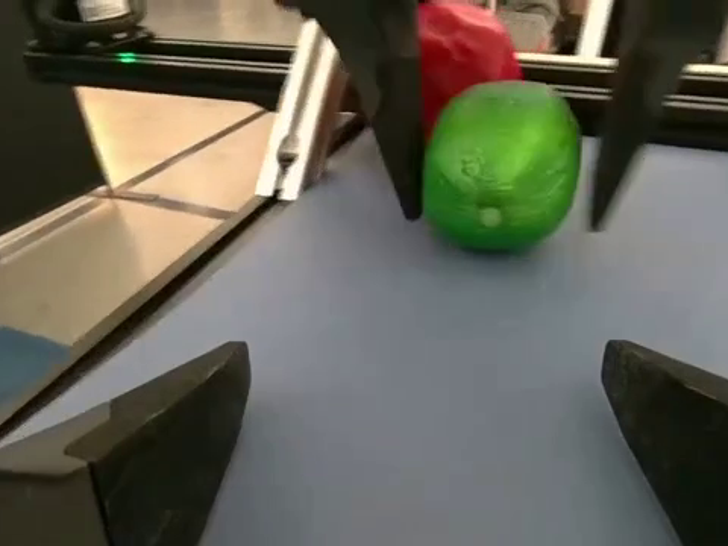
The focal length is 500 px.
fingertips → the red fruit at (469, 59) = 11 cm
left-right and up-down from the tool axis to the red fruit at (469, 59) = right 2 cm / up 7 cm
